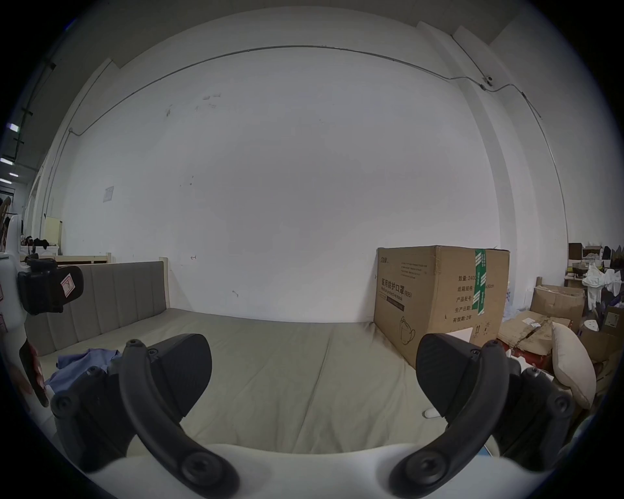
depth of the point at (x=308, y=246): 1.15 m
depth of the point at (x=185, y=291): 1.12 m
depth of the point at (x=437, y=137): 1.16 m
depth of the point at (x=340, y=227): 1.16 m
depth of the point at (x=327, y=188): 1.16 m
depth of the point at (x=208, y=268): 1.13 m
